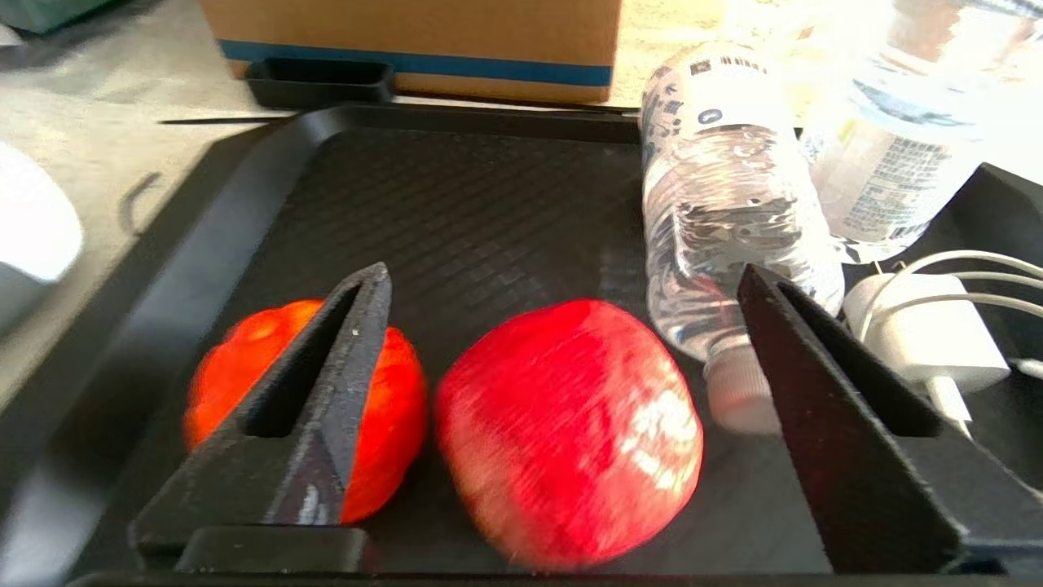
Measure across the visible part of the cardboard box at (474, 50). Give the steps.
Real size ~ 28.0 cm
Endpoints: (222, 50), (615, 50)
Size in the image = 615 - 222 = 393 px
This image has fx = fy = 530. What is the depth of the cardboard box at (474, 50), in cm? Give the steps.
Distance = focal length * real size / size in the image = 530 * 28.0 / 393 = 37.8 cm
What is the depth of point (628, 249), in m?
0.28
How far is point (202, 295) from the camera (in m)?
0.25
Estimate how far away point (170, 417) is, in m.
0.23
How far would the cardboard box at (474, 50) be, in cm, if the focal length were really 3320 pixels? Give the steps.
Distance = focal length * real size / size in the image = 3320 * 28.0 / 393 = 236.5 cm
